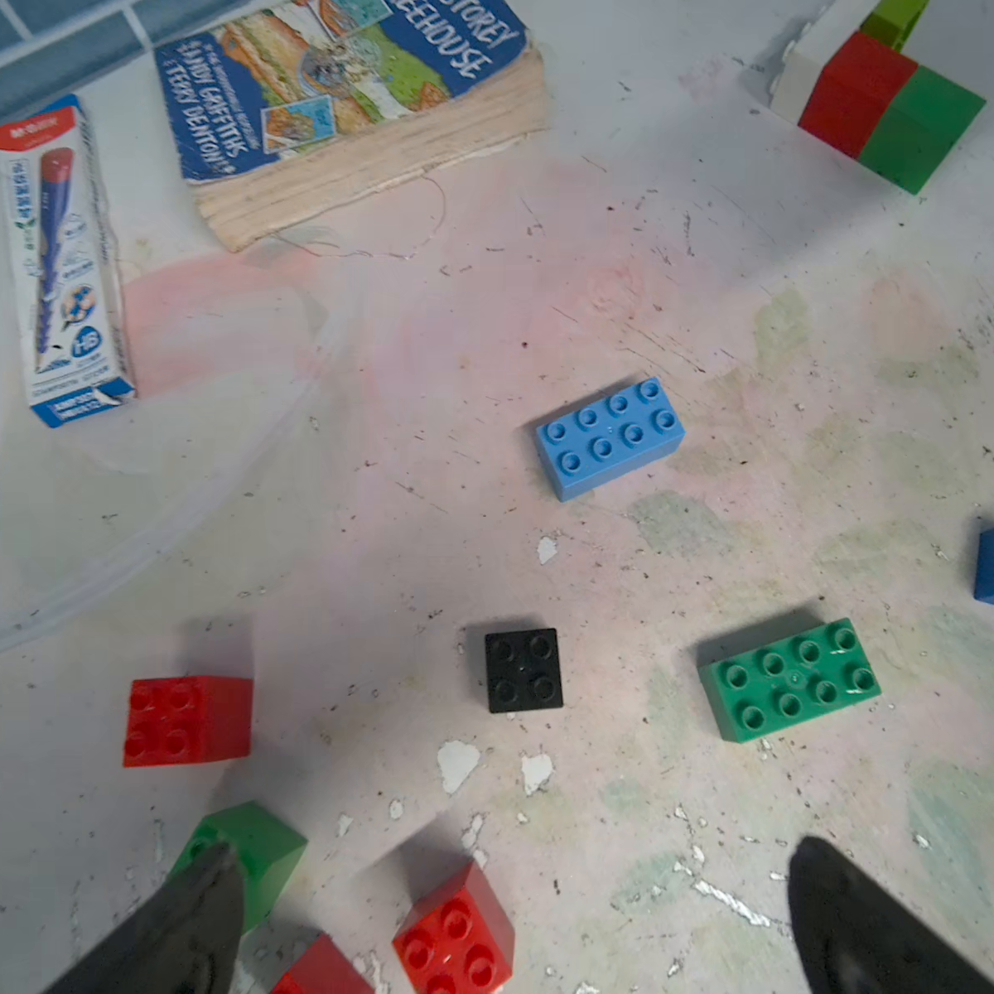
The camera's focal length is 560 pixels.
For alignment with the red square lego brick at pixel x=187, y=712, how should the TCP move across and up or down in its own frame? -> Left by 129 mm and down by 70 mm.
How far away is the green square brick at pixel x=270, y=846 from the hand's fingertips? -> 170 mm.
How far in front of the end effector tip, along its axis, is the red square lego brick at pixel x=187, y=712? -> 104 mm.
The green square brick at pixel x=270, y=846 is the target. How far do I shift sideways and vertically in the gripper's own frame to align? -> Left by 96 mm and down by 114 mm.
